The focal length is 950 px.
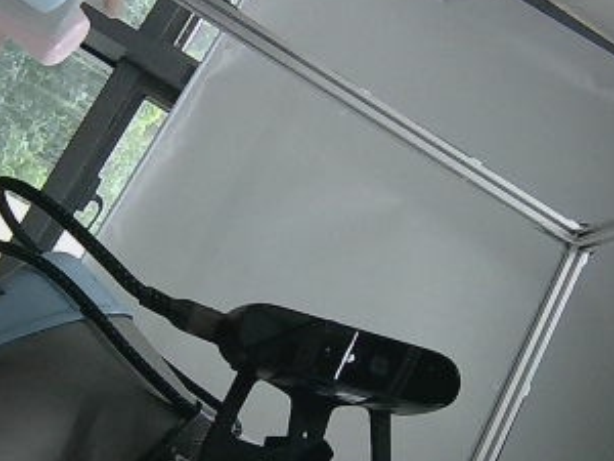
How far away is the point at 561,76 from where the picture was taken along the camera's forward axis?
309.2cm

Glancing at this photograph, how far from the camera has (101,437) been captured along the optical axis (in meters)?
0.391

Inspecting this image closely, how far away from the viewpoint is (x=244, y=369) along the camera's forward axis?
35.1cm

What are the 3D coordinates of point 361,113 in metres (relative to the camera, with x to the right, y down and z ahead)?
(0.082, -0.177, 1.468)

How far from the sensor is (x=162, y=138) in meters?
2.681

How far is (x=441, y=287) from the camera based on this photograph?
2824 mm

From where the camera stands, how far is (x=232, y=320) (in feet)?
1.149

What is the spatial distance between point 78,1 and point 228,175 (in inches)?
76.34

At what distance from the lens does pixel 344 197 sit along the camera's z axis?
9.155ft

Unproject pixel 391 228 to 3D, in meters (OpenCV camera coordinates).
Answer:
(0.249, -0.005, 2.813)

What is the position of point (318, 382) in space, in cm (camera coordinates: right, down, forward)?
(0.4, 5.6, 35.2)

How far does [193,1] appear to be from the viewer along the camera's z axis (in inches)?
54.61

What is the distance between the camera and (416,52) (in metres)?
2.977
